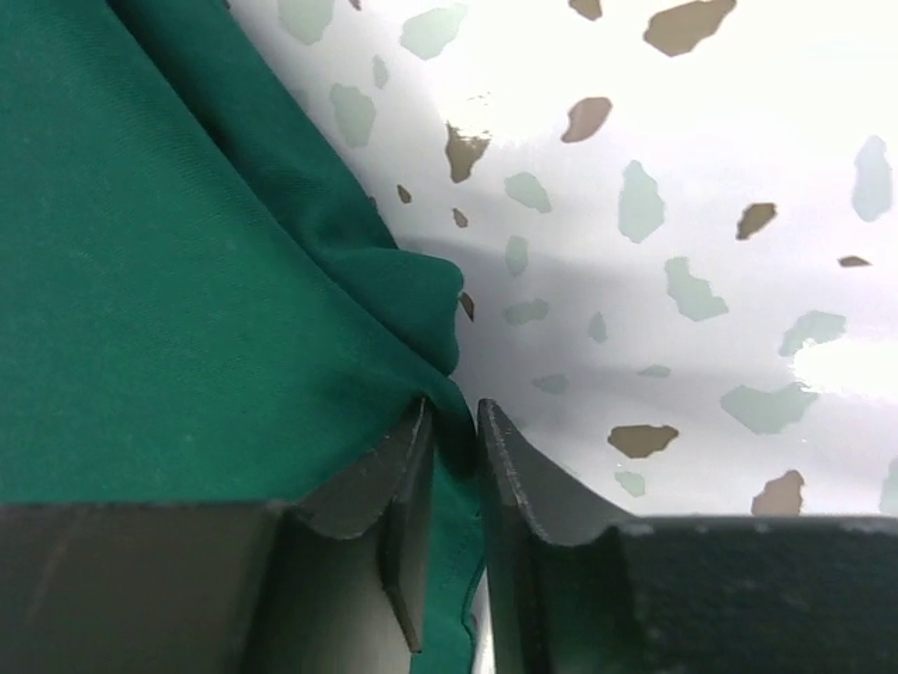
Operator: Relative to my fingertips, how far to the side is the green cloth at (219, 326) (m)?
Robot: Left 0.066 m
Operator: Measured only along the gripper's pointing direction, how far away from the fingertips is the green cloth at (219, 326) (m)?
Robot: 0.021 m
